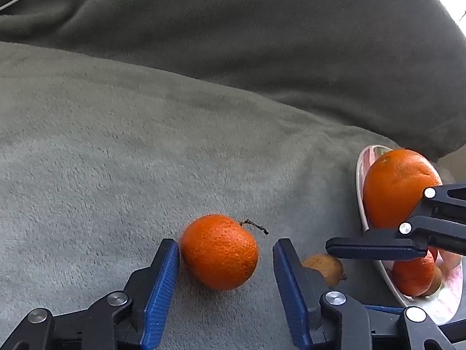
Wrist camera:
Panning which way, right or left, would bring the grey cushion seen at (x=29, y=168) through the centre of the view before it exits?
Left.

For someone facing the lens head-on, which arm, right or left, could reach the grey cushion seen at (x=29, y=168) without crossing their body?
Right.

